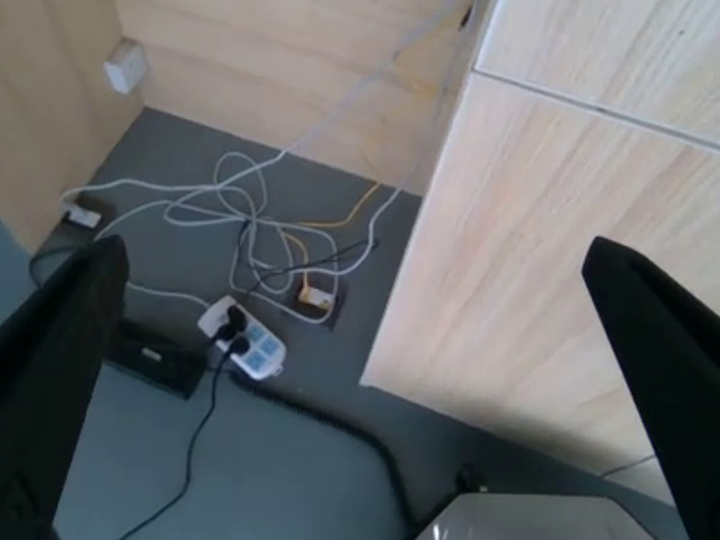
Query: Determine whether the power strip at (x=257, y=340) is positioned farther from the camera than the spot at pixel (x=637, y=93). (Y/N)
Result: Y.
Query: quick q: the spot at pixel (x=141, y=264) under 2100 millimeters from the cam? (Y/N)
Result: Y.
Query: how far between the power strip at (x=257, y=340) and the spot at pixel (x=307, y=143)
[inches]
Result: 16.2 inches.
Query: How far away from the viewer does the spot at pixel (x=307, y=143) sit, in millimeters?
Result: 1180 millimeters.
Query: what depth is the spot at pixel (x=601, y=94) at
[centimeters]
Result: 41.4 centimeters.
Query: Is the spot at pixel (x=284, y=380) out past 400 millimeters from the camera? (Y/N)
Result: Y.
